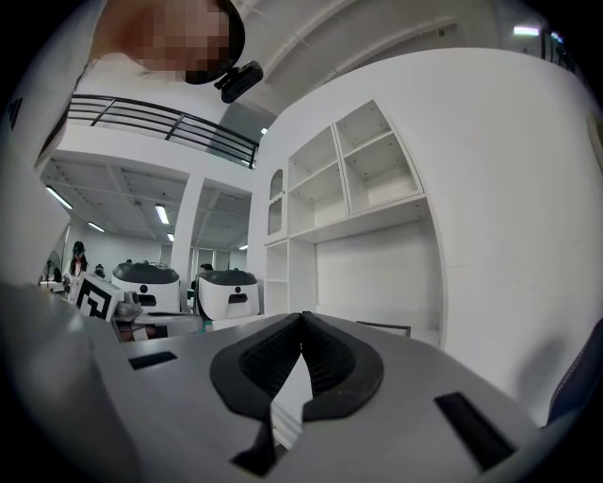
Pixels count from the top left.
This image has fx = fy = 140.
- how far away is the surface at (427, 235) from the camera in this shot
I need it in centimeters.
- 50.7 centimeters
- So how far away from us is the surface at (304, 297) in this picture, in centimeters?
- 82.1 centimeters
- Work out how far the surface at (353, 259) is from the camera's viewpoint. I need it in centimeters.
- 76.4 centimeters
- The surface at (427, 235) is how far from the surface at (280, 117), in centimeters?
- 271.3 centimeters
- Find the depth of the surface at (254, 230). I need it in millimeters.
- 1814 millimeters
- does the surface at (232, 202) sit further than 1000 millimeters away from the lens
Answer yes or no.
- yes
